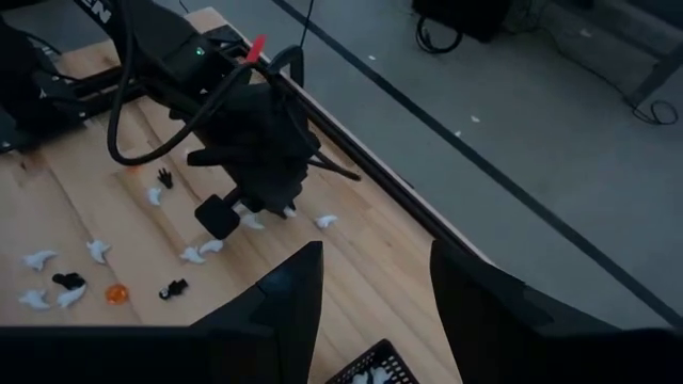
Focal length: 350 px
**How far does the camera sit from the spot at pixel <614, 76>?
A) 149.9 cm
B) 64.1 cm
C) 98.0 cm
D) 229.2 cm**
D

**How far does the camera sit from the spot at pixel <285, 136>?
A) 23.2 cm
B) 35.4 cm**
B

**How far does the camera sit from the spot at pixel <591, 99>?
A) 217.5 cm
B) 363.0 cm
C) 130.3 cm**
A

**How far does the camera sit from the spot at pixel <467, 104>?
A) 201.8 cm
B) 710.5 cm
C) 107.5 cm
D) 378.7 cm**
A

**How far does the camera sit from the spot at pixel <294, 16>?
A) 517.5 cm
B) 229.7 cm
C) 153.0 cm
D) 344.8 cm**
B

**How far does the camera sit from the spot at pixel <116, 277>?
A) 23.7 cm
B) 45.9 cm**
B

